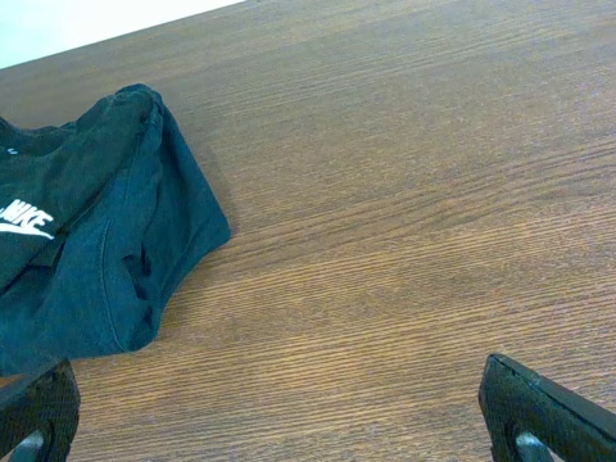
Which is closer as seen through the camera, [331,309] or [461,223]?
[331,309]

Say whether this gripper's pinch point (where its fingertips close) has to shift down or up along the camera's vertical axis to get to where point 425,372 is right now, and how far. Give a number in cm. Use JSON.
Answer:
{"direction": "down", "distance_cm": 3.5}

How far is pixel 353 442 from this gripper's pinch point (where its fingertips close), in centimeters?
11.9

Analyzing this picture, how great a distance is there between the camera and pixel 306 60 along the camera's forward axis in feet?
1.338

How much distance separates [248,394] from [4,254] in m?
0.160

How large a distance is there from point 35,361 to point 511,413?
0.228 m

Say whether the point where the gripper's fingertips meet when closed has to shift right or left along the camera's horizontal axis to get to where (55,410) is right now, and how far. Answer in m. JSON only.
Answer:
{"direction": "left", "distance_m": 0.046}

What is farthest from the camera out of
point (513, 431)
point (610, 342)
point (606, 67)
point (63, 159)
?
point (606, 67)

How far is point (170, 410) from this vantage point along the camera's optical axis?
8.38 inches

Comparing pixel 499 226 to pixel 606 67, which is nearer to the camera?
pixel 499 226

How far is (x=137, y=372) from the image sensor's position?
0.228 meters

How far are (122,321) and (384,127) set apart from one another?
0.759 ft

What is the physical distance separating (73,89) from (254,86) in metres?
0.228

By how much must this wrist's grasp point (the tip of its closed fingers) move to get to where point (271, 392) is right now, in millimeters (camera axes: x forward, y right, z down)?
(117, -12, 48)

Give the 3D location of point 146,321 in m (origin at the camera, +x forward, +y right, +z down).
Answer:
(0.218, -0.086, 0.048)

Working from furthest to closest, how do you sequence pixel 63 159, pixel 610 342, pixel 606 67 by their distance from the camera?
pixel 606 67 > pixel 63 159 > pixel 610 342

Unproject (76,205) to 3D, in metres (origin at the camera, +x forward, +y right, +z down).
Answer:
(0.250, -0.144, -0.016)

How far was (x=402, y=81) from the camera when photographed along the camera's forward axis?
35.9cm

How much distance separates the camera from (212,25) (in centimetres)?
49.8

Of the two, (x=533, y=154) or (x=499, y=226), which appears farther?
(x=533, y=154)

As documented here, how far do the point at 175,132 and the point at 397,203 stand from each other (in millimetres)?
187

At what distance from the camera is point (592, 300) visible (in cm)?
21.7

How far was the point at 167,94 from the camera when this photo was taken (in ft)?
1.357

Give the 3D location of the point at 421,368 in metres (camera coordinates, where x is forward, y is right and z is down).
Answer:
(0.208, 0.056, 0.068)

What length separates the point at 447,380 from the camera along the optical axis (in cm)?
20.3

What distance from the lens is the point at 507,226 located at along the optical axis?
0.252m

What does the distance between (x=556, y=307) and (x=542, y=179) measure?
9.1 cm
